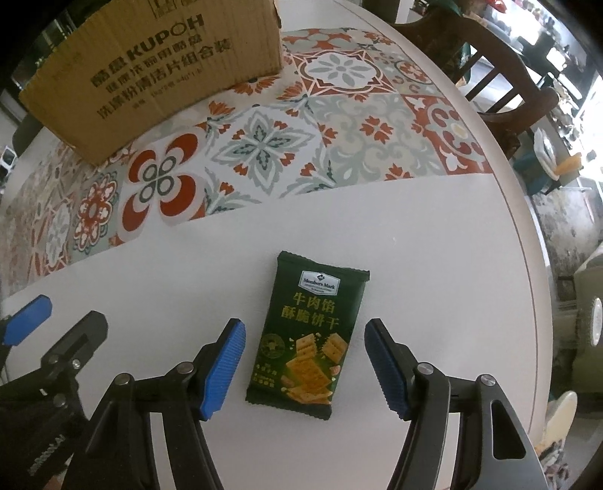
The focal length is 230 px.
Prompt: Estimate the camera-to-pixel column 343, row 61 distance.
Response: 0.180 meters

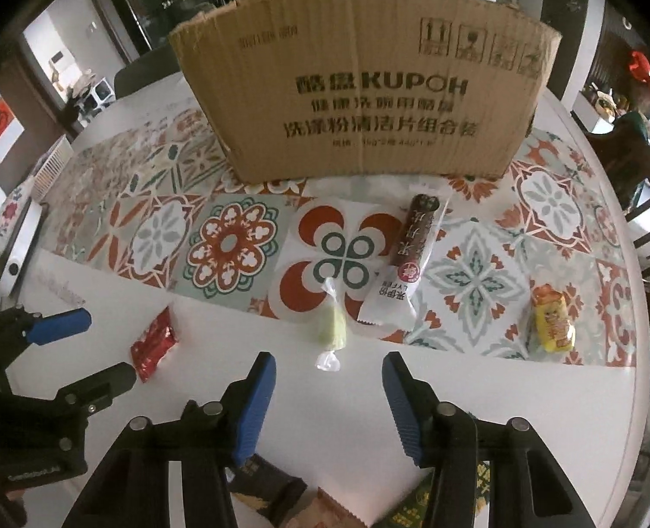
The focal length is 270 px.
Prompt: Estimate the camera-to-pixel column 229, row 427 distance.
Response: 0.064 meters

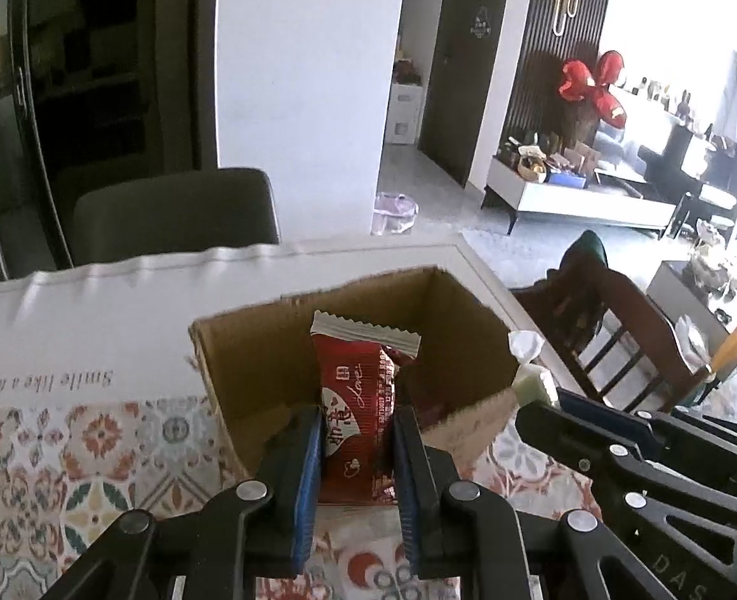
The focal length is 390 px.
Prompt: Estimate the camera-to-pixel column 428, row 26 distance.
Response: 2.850 meters

